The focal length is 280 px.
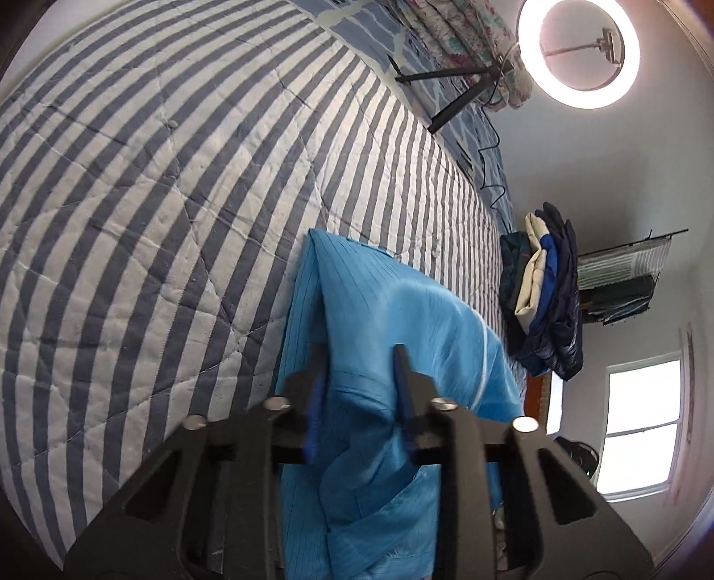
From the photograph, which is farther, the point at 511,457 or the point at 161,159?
the point at 161,159

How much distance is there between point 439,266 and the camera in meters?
0.33

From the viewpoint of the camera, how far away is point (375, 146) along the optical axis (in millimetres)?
277

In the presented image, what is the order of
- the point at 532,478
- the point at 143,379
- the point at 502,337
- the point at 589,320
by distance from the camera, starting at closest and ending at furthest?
1. the point at 532,478
2. the point at 143,379
3. the point at 502,337
4. the point at 589,320

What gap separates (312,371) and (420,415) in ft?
0.14

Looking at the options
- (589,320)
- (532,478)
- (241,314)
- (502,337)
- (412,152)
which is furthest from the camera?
(589,320)

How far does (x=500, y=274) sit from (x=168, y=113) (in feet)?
2.01

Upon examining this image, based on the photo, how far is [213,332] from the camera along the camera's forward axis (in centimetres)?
13.1

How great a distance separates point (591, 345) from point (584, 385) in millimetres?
493

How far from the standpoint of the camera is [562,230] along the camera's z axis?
465 mm

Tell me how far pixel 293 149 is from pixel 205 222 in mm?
97

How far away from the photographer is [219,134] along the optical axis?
5.73 inches

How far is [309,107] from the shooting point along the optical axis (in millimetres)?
210

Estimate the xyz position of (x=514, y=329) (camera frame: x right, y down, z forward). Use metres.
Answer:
(0.327, 0.096, 0.505)

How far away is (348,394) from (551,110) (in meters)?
1.76

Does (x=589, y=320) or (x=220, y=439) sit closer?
(x=220, y=439)

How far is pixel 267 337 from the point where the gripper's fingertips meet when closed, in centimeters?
5.9

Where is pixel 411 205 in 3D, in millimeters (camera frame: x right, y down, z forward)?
(62, -89, 305)

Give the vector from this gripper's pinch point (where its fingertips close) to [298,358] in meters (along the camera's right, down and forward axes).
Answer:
(-0.034, 0.008, 0.021)

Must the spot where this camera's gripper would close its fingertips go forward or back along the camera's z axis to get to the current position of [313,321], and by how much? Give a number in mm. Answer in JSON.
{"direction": "forward", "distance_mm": 29}

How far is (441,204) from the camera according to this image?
0.38m

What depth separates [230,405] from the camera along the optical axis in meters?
0.13

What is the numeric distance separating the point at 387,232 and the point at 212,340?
7.37 inches

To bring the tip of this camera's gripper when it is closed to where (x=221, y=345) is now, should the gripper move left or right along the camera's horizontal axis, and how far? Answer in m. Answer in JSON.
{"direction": "left", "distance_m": 0.073}

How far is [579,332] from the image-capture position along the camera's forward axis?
512mm

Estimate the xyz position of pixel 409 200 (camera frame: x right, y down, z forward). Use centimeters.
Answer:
(5.9, -9.5, 30.4)

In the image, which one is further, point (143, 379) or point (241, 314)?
point (241, 314)
